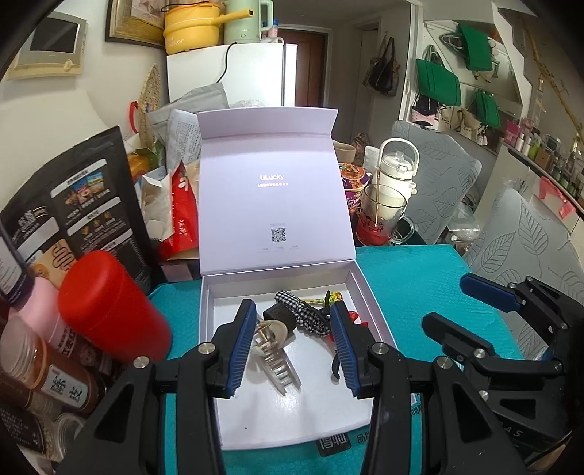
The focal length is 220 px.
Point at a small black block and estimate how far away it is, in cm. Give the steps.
Location: (279, 314)
Endpoints: (268, 308), (296, 327)
Size in pixels = sqrt((296 - 268)^2 + (327 - 308)^2) = 34 px
Physical size: about 4.3 cm
Depth = focal length * physical size / size in pixels = 220 * 4.3 / 34 = 27.8 cm
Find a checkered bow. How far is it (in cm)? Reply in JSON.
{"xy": [310, 318], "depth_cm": 27.7}
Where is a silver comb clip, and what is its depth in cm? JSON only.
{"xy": [279, 365], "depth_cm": 23.7}
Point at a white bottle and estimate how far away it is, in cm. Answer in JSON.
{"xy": [396, 175], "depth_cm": 42.2}
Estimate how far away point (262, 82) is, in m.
0.685
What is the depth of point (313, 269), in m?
0.317
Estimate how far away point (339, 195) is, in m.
0.334
